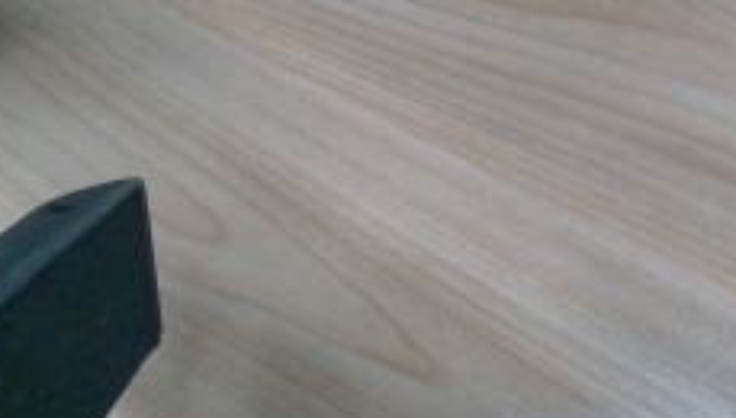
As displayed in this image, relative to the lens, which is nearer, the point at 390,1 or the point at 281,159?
the point at 281,159

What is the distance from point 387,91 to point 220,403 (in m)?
0.06

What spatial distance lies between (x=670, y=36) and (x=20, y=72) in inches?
4.65

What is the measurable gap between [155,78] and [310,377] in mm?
57

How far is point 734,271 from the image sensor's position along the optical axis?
101 mm

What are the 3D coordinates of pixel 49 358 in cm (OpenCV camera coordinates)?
(-2.2, 1.0, 5.1)

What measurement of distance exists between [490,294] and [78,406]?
5.6 centimetres

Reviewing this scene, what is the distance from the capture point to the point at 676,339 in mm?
94

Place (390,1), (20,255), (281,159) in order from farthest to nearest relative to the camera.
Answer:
(390,1) > (281,159) > (20,255)

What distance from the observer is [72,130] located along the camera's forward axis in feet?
0.35

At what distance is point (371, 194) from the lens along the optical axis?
0.10 meters

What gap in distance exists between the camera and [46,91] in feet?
0.36

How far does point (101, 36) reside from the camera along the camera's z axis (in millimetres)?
120

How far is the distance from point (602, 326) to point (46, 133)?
0.08 meters

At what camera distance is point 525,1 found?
137 millimetres

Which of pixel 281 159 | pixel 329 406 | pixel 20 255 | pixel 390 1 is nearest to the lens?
pixel 20 255

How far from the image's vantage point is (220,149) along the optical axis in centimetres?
10.7

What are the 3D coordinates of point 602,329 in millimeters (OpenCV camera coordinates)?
(32, 16, 94)

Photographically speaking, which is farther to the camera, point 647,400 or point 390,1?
point 390,1

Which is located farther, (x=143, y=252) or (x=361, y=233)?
(x=361, y=233)

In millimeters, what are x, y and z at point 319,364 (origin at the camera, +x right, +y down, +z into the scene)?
(-6, 19, 88)

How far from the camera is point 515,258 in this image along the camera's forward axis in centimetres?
10.0
